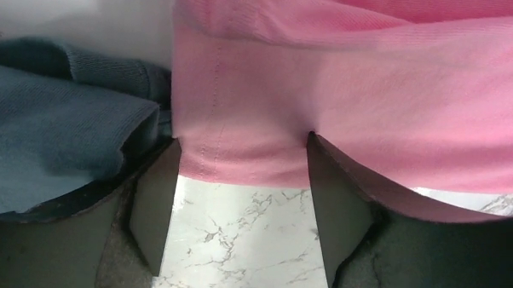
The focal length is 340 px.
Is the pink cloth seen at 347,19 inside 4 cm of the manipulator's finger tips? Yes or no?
no
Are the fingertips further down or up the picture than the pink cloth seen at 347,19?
down
